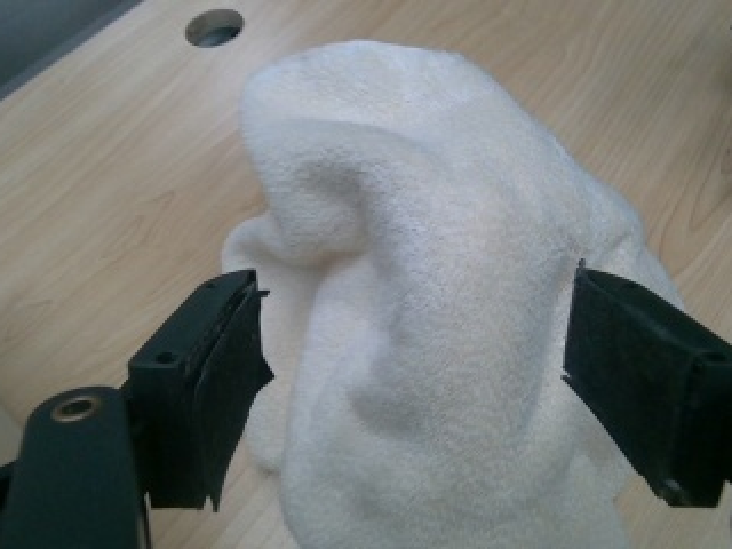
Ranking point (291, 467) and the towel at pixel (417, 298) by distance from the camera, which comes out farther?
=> point (291, 467)
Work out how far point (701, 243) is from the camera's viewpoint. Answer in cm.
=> 27.7
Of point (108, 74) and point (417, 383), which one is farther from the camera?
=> point (108, 74)
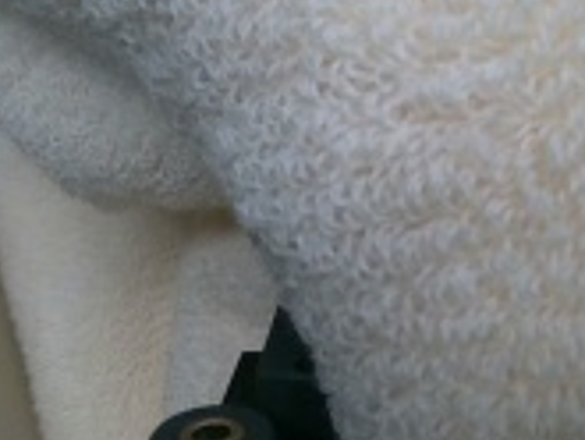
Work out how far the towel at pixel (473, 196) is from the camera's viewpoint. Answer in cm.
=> 7.1
